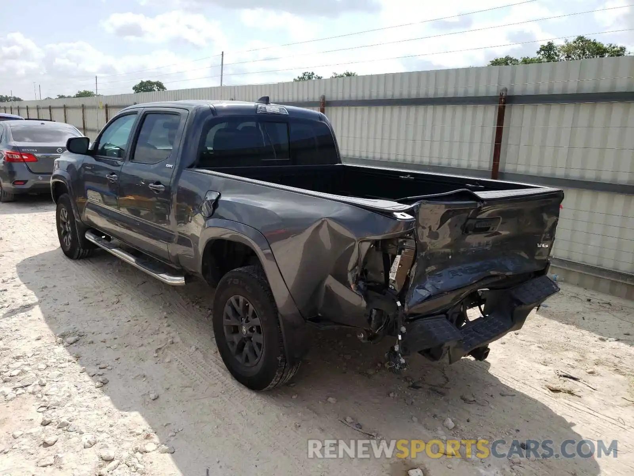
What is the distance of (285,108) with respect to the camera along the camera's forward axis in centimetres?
473

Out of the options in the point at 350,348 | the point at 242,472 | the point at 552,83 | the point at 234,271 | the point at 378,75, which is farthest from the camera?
the point at 378,75

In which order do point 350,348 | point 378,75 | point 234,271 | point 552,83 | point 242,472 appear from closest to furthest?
point 242,472 → point 234,271 → point 350,348 → point 552,83 → point 378,75

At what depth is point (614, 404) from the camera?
3.49 meters

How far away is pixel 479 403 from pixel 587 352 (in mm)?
1547

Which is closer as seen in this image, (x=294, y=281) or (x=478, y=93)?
(x=294, y=281)

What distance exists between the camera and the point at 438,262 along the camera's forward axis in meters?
2.79

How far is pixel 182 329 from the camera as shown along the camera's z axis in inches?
174

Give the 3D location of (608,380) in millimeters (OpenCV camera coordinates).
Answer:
(2305, 1127, 3836)

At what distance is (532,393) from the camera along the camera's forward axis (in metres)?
3.60

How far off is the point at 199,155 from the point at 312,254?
167 centimetres

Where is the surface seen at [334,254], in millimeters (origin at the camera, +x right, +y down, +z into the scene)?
(99, 92, 2773)

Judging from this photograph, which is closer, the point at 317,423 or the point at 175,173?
the point at 317,423

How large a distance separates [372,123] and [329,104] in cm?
121

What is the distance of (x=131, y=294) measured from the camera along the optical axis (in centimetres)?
521

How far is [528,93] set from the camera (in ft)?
20.6

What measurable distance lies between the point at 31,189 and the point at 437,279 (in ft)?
30.3

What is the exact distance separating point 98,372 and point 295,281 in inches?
72.0

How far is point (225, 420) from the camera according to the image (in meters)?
3.15

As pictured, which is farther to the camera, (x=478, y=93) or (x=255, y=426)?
(x=478, y=93)

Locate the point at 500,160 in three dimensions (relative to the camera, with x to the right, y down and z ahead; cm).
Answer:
(252, -107, 666)

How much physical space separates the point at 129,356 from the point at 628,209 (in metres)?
5.53

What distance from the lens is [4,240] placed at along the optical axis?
287 inches
